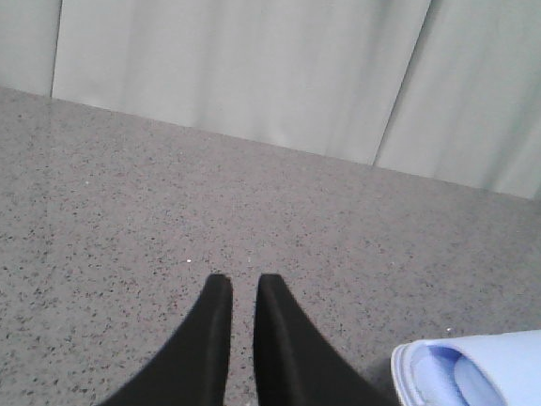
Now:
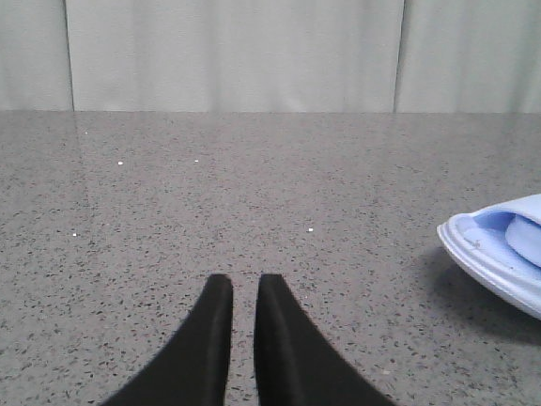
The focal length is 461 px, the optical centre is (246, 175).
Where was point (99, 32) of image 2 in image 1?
[93, 25]
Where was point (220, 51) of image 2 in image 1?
[215, 69]
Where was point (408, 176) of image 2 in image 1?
[373, 254]
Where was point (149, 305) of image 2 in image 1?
[82, 392]
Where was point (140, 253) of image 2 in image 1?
[85, 314]
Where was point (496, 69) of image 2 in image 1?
[480, 143]
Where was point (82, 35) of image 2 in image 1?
[74, 24]
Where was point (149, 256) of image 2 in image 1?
[95, 320]
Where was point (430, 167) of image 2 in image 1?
[396, 247]
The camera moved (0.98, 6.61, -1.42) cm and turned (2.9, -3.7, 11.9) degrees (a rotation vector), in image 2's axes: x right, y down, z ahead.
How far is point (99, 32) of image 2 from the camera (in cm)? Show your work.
In image 1: (93, 25)
Lens distortion: small
Without the rotation = (93, 25) rotated by (-2.9, 3.7, -11.9) degrees = (103, 83)
Parallax in y = 83 - 32 = 51 px
Pixels from centre = 83 - 175 = -92 px
Depth = (focal length * move down - pixels from centre * move ahead) / parallax = (461 * 6.61 - (-92) * (-1.42)) / 51 = (3047.21 - 130.64) / 51 = 2916.57 / 51 = 57.2 cm
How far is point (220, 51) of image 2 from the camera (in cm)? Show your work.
In image 1: (215, 69)
Lens distortion: small
Without the rotation = (215, 69) rotated by (-2.9, 3.7, -11.9) degrees = (226, 99)
Parallax in y = 99 - 51 = 48 px
Pixels from centre = 99 - 175 = -76 px
Depth = (focal length * move down - pixels from centre * move ahead) / parallax = (461 * 6.61 - (-76) * (-1.42)) / 48 = (3047.21 - 107.92) / 48 = 2939.29 / 48 = 61.2 cm
